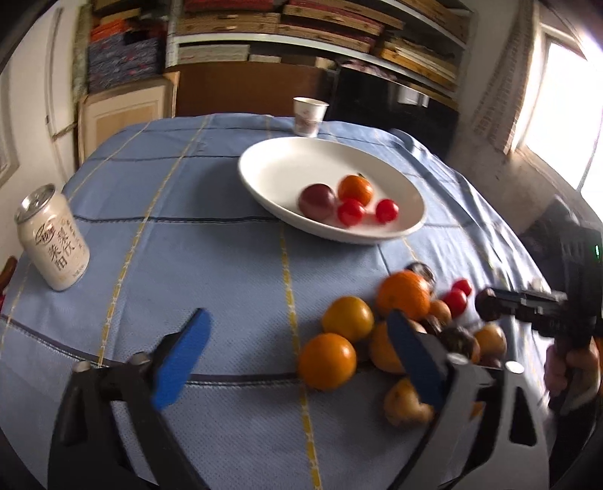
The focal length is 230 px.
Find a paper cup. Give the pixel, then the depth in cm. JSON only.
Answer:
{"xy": [310, 116], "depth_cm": 44.1}

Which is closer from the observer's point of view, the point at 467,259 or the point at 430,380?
the point at 430,380

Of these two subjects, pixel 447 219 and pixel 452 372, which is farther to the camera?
pixel 447 219

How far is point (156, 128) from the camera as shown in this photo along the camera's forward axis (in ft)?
1.395

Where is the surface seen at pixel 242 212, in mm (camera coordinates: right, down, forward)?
(-64, -41, 258)

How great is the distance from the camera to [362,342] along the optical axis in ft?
0.565

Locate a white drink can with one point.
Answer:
(53, 238)

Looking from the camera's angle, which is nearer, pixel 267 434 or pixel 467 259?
pixel 267 434

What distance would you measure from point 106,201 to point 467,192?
700 mm

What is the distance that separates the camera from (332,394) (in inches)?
5.47

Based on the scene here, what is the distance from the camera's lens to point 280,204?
271 mm

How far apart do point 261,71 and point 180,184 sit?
3.604 ft

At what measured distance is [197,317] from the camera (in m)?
0.090

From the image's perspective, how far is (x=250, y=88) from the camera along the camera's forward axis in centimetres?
101.2

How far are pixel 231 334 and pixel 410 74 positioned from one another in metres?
1.690

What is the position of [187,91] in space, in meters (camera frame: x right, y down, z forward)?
(-0.590, -0.843, 0.926)

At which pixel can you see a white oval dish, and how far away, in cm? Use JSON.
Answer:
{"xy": [290, 162], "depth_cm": 34.8}

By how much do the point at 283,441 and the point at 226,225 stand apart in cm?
20.8

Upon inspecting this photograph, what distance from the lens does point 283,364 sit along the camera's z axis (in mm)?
151

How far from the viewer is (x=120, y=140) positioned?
0.359m
